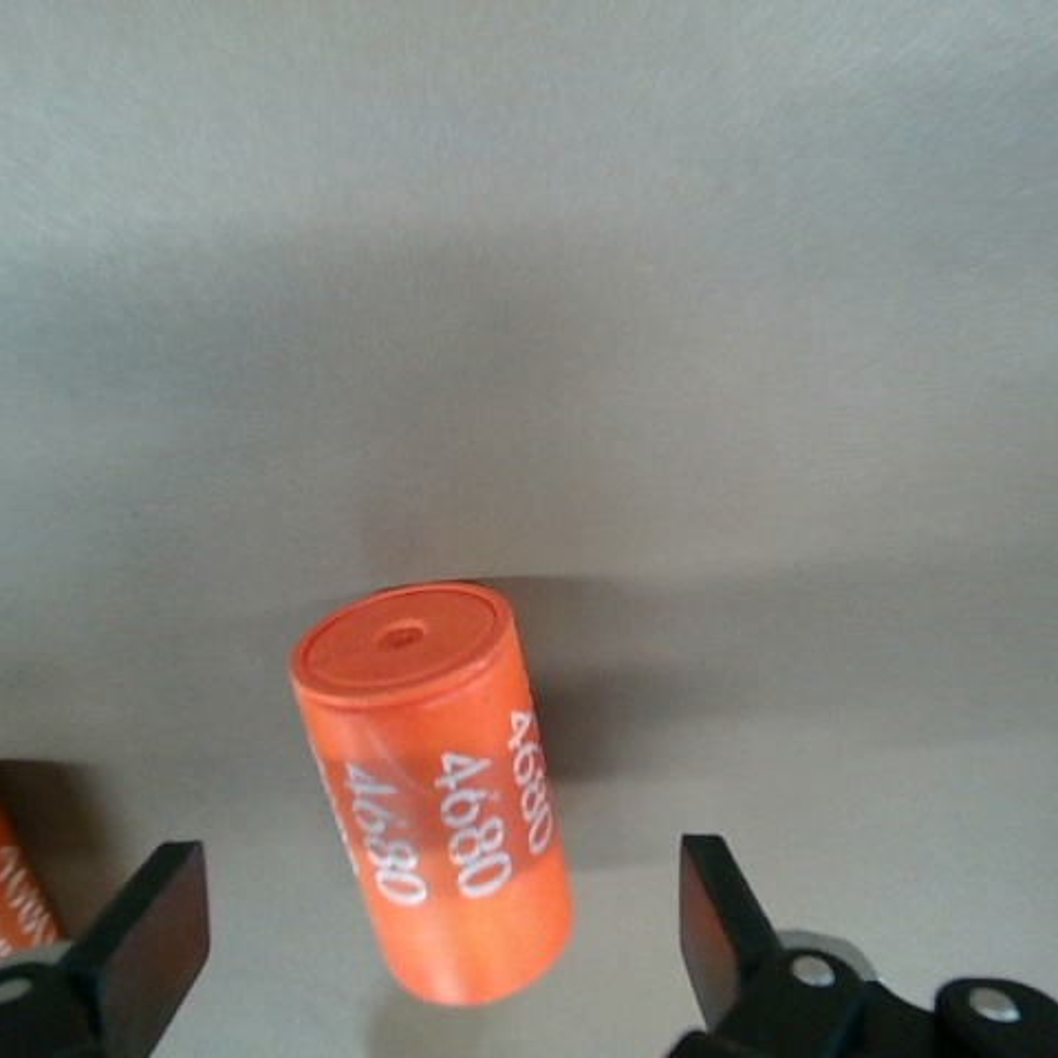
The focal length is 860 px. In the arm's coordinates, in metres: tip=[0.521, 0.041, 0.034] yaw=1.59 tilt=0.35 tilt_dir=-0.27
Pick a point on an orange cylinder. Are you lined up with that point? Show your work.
Orange cylinder: at (433, 790)
Going straight down, the gripper lands at: (451, 842)
Gap right in the picture ≈ -0.003 m
Gap up in the picture ≈ 0.012 m
Picture right, in the arm's axes = (cos(yaw), sin(yaw)) = (cos(1.59), sin(1.59)) = (-0.019, 1.000)
Picture up, in the arm's axes = (-sin(yaw), cos(yaw)) = (-1.000, -0.019)
Move = gap right × picture right + gap up × picture up = -0.003 × (-0.019, 1.000) + 0.012 × (-1.000, -0.019) = (-0.012, -0.003) m
Target = tip + move = (0.521, 0.041) + (-0.012, -0.003) = (0.509, 0.038) m
Length of the move = √((-0.012)² + (-0.003)²) = 0.012 m
Lined up (within 0.02 m)? 0.012 < 0.02, so yes
